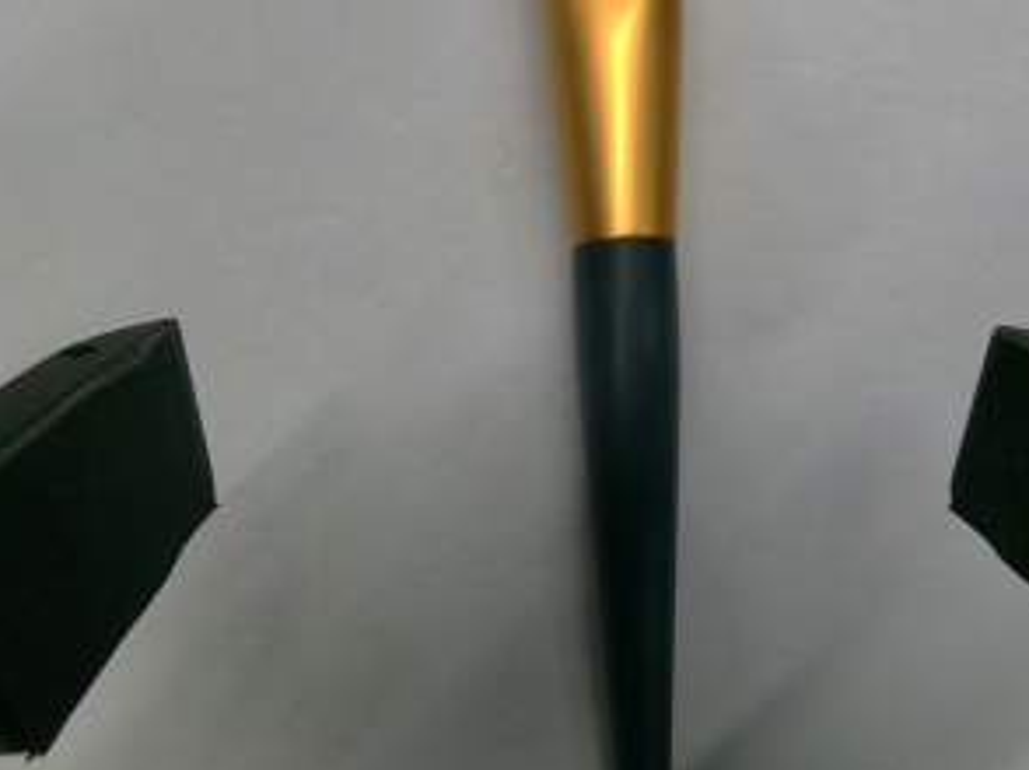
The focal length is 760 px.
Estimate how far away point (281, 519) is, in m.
0.13
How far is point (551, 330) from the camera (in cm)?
13.2
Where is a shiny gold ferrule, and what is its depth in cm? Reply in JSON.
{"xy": [614, 36], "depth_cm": 11.4}
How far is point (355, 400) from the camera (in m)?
0.13
